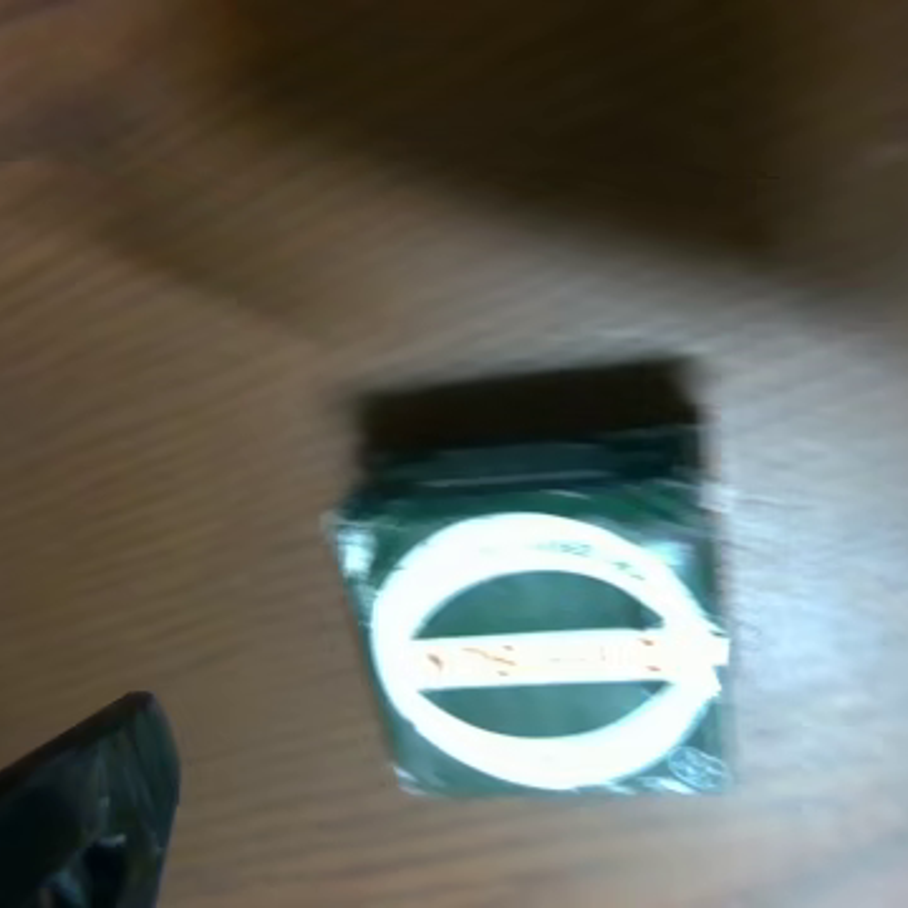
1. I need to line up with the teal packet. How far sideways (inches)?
The side offset from the fingertips to the teal packet works out to 0.2 inches left.
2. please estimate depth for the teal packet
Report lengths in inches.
Seen from the camera, the teal packet lies at a depth of 5.2 inches.
